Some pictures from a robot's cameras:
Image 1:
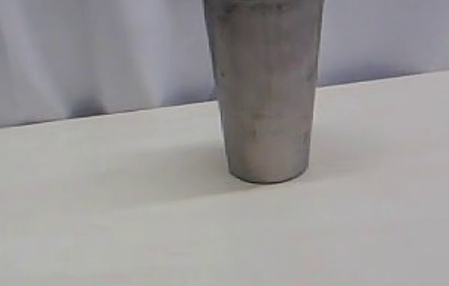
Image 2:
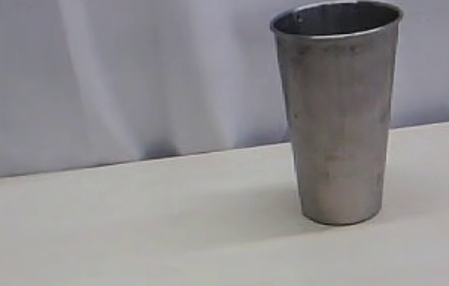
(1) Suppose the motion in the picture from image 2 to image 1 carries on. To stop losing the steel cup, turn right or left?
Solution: left
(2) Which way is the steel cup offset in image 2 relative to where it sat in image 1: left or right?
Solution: right
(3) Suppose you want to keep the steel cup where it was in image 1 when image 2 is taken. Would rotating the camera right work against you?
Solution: no
